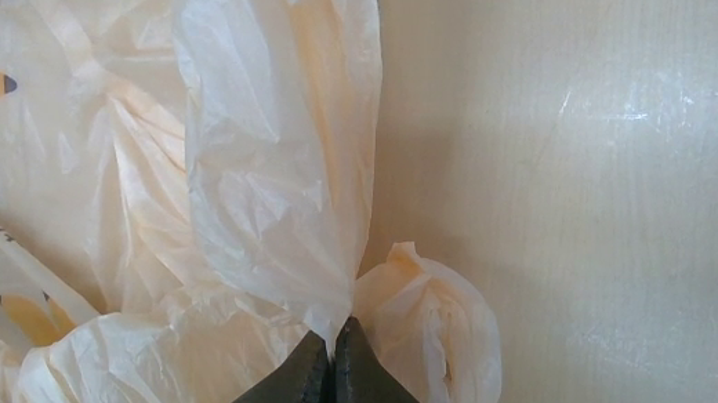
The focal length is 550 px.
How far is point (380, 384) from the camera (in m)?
0.097
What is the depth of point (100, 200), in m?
0.193
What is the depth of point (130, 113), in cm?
18.4
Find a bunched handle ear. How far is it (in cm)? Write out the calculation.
Pixel: (430, 326)
Endpoints: (371, 270), (499, 397)
Apparent size = √((499 − 371)² + (397 − 270)²) = 180 px
Real size ≈ 5.1 cm
Distance from the camera = focal length × real size / apparent size = 550 × 5.1 / 180 = 15.6 cm
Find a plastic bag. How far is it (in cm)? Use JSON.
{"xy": [257, 174], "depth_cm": 14.5}
